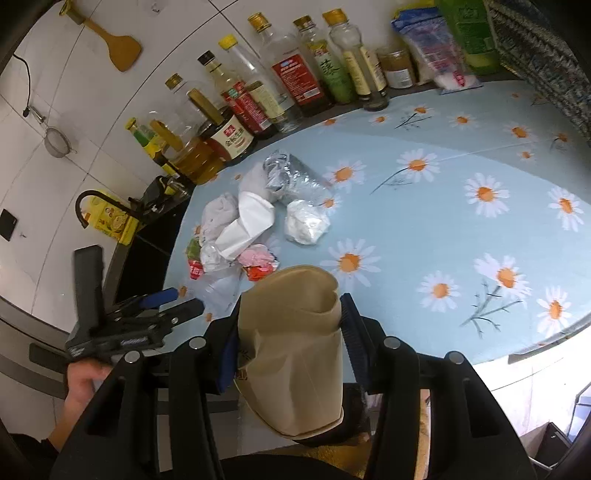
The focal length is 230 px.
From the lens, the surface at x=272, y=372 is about 8.5 centimeters away.
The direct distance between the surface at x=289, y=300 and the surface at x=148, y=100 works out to 62.3 centimeters.
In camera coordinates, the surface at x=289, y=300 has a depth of 10.0 centimeters.
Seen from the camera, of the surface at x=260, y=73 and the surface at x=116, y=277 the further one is the surface at x=116, y=277.
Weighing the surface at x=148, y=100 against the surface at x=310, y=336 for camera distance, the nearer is the surface at x=310, y=336.
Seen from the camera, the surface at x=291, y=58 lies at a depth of 31.2 centimeters.
